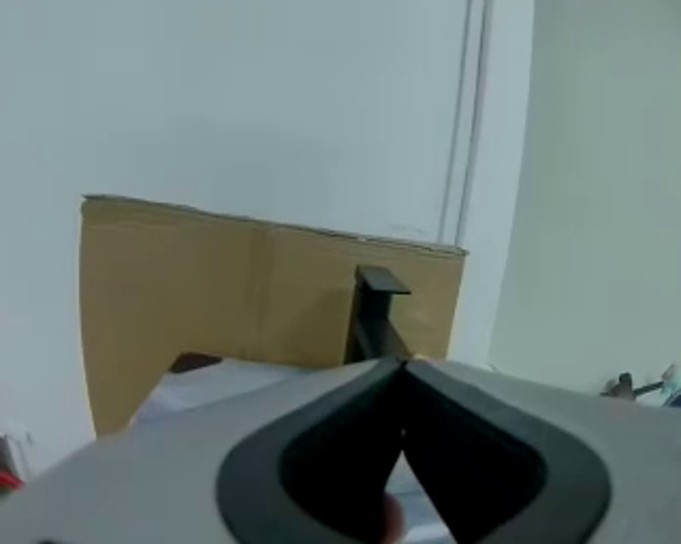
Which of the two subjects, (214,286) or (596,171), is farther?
(596,171)

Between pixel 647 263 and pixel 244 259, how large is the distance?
3.840 ft

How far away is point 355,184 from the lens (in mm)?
487

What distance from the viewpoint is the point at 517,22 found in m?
0.404

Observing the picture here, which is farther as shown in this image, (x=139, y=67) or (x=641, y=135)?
(x=641, y=135)

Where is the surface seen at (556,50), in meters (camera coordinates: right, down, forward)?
(0.557, -0.572, 0.589)

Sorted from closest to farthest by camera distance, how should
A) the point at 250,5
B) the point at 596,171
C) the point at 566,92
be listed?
the point at 250,5 < the point at 566,92 < the point at 596,171

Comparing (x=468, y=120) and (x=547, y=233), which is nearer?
(x=468, y=120)

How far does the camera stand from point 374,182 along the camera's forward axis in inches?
19.24

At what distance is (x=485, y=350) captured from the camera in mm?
547

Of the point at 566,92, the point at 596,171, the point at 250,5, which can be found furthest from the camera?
the point at 596,171

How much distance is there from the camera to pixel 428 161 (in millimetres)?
487

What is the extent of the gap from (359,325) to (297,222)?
192 mm

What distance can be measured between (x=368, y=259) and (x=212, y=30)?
0.436m

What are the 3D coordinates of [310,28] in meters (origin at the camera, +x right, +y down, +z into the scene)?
(-0.062, -0.378, 0.421)

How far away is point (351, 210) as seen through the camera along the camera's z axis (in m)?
0.496

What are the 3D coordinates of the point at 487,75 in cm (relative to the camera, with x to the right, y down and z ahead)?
(24.0, -32.4, 43.0)

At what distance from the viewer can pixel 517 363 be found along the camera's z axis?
79.0 centimetres

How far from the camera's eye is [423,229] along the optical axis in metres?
0.512

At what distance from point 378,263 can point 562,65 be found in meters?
0.745

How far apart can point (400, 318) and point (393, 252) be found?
106 mm

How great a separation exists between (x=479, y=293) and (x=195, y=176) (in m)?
0.493

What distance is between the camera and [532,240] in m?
0.708
